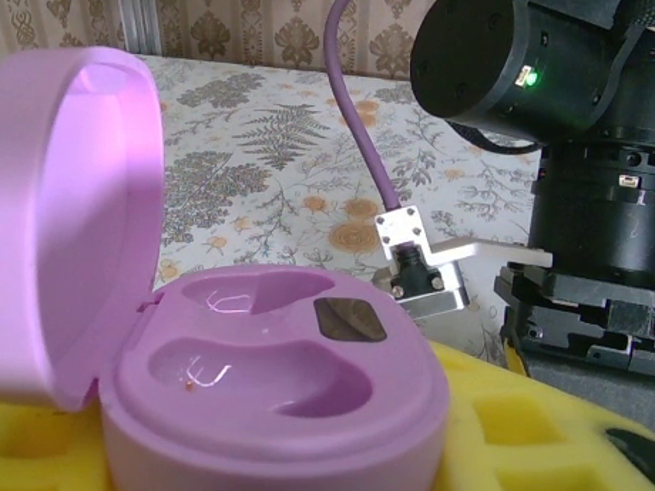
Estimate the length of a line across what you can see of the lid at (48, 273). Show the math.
Real size ≈ 3.6 cm
Opposite edges: (40, 403), (64, 51)
Size in the image = √((64 - 40)² + (403 - 51)²) = 353 px
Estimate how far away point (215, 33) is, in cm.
84.9
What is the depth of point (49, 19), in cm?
72.3
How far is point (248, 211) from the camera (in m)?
0.465
